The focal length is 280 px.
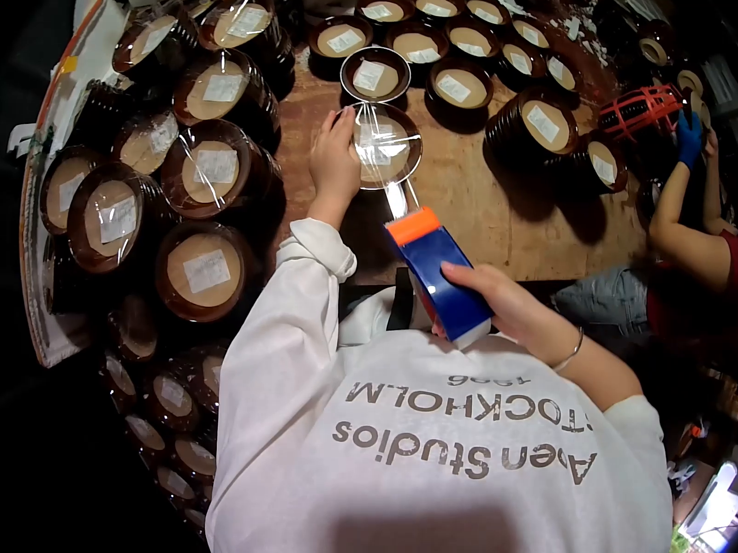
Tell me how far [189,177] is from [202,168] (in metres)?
0.03

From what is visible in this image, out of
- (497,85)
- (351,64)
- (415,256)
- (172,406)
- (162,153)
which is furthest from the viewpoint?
(497,85)

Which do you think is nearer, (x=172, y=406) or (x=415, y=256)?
(x=415, y=256)

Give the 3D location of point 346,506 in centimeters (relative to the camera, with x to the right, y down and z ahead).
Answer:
(-1.7, 14.9, 13.8)

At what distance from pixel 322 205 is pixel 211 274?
0.662 ft

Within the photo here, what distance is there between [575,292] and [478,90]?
578mm

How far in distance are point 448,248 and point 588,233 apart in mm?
625

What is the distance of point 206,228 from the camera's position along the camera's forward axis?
13.85 inches

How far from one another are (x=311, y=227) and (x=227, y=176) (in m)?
0.18

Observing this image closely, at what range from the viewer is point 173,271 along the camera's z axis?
0.35m

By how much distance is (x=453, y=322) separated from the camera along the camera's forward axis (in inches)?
10.81

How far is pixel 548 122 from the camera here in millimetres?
413

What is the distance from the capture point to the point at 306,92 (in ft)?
1.81

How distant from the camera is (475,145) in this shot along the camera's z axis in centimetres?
57.3

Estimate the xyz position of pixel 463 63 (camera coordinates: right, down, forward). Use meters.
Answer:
(0.197, -0.462, 0.458)

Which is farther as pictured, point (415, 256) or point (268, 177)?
point (268, 177)

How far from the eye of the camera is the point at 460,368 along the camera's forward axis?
269mm

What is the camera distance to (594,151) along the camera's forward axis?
438mm

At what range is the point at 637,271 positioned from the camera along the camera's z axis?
466 millimetres

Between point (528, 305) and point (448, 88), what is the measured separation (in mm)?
529

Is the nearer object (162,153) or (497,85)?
(162,153)

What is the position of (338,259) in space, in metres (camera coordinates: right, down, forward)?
(-0.035, -0.019, 0.327)

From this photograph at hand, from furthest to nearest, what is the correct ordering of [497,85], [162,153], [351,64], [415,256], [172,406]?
[497,85] → [351,64] → [172,406] → [162,153] → [415,256]
